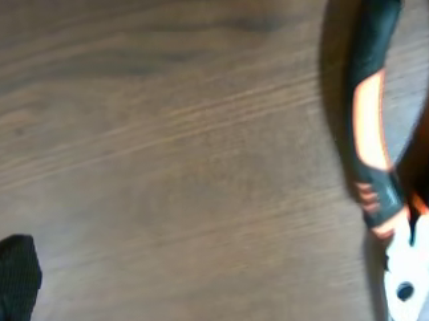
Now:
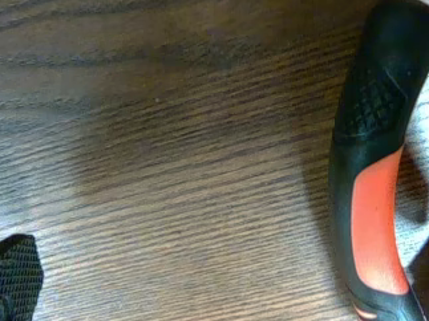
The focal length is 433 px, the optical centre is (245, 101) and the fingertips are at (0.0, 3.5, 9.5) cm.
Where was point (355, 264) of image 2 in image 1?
[356, 150]
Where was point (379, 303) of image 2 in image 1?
[372, 176]
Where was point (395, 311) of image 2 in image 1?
[383, 182]
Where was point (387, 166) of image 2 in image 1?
[375, 79]
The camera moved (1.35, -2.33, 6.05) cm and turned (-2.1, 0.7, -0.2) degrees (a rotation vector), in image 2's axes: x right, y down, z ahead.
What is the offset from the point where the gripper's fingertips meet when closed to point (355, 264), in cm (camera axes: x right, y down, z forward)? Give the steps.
In image 1: (356, 150)
Lens distortion: small
With the camera's turn undone = (356, 150) rotated by (2.1, -0.7, 0.2) degrees = (350, 134)
Parallax in y = 134 - 264 = -130 px
Pixels from centre = 134 - 101 = 33 px
Depth = (focal length * move down - pixels from centre * move ahead) / parallax = (433 * (-2.33) - 33 * 6.05) / (-130) = (-1008.89 - 199.65) / (-130) = -1208.54 / (-130) = 9.3 cm
Right of the camera = (x - centre x) * depth / focal length = (355 - 245) * 9.3 / 433 = 2.4 cm
Down from the camera = (y - centre y) * depth / focal length = (264 - 101) * 9.3 / 433 = 3.5 cm
From the fingertips = (right, down, depth) - fingertips = (2.4, 3.5, 9.3) - (0.0, 3.5, 9.5) = (2.4, 0.0, -0.2) cm
Between the fingers? maybe
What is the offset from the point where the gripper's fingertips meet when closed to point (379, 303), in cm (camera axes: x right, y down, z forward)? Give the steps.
In image 1: (372, 176)
Lens distortion: small
With the camera's turn undone = (372, 176) rotated by (2.1, -0.7, 0.2) degrees = (365, 160)
Parallax in y = 160 - 303 = -143 px
Pixels from centre = 160 - 101 = 59 px
Depth = (focal length * move down - pixels from centre * move ahead) / parallax = (433 * (-2.33) - 59 * 6.05) / (-143) = (-1008.89 - 356.95) / (-143) = -1365.84 / (-143) = 9.6 cm
Right of the camera = (x - centre x) * depth / focal length = (379 - 245) * 9.6 / 433 = 3.0 cm
Down from the camera = (y - centre y) * depth / focal length = (303 - 101) * 9.6 / 433 = 4.5 cm
From the fingertips = (right, down, depth) - fingertips = (3.0, 4.5, 9.6) - (0.0, 3.5, 9.5) = (3.0, 1.0, 0.1) cm
Between the fingers? maybe
